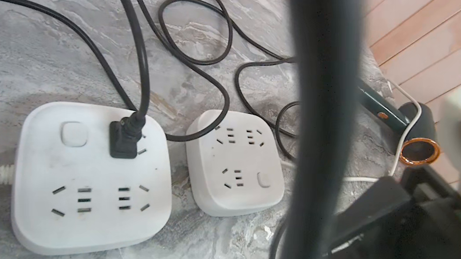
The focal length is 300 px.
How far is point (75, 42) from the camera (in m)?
0.264
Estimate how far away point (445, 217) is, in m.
0.139
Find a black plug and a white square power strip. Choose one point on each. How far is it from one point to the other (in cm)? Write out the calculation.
Black plug: pixel (126, 130), depth ≈ 20.5 cm
White square power strip: pixel (90, 202), depth ≈ 19.7 cm
Difference in the image plane ≈ 4.8 cm
Depth difference = 20.5 − 19.7 = 0.8 cm
Total distance = √(difference in the image plane² + depth difference²) = √(4.8² + 0.8²) = 4.9 cm
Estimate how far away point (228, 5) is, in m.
0.427
